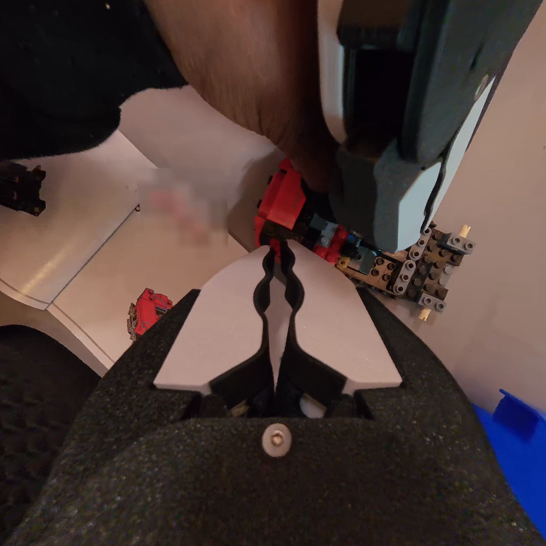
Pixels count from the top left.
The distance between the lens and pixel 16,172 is 17.8 centimeters.
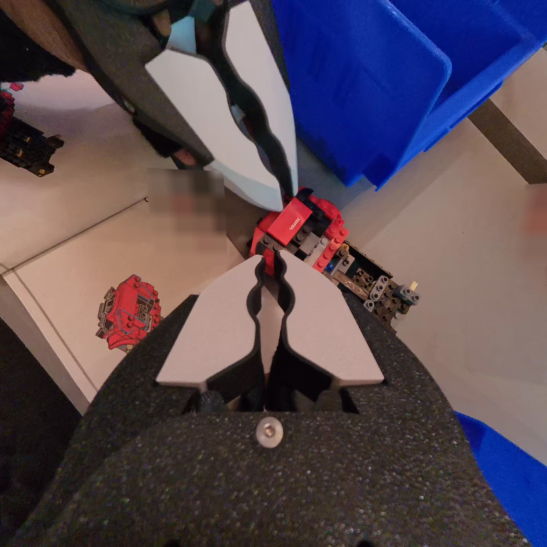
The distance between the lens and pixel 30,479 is 11.2 centimeters.
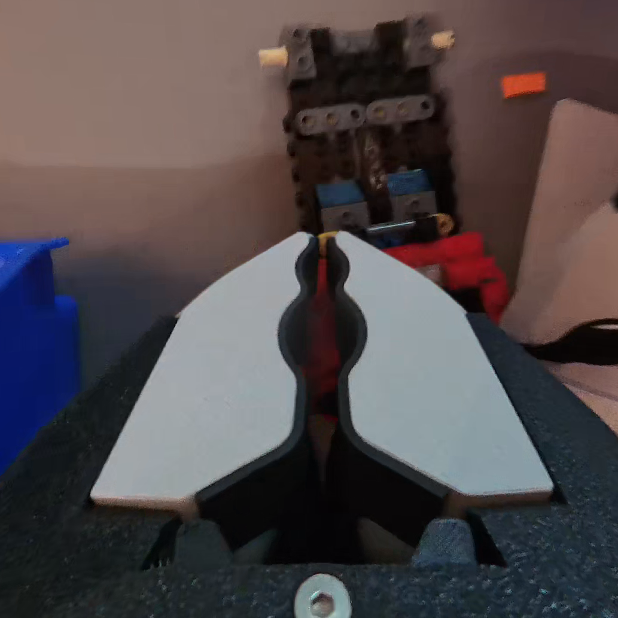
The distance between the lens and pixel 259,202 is 16.3 centimeters.
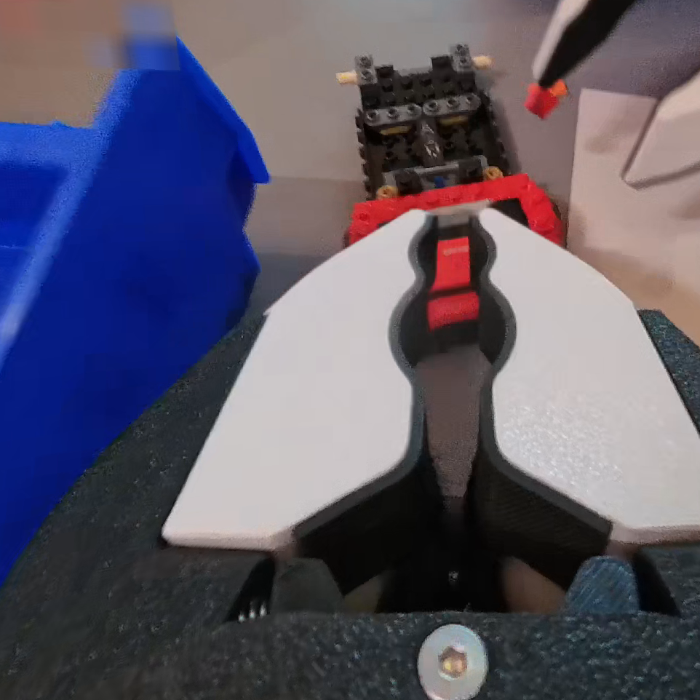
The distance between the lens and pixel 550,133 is 21.9 centimeters.
